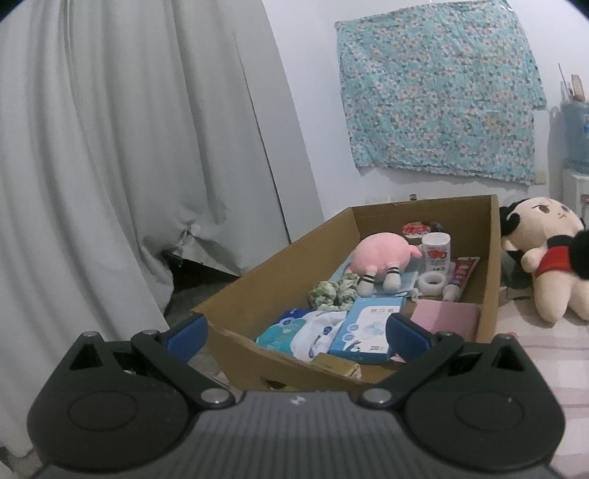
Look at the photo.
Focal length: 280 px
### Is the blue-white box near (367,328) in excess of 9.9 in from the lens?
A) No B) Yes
B)

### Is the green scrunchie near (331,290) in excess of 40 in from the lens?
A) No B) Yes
A)

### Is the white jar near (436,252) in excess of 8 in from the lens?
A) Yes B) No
A)

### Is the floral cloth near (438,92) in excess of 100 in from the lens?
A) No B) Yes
A)

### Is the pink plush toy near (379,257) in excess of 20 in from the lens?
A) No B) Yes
A)

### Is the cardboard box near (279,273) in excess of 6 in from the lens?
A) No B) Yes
B)

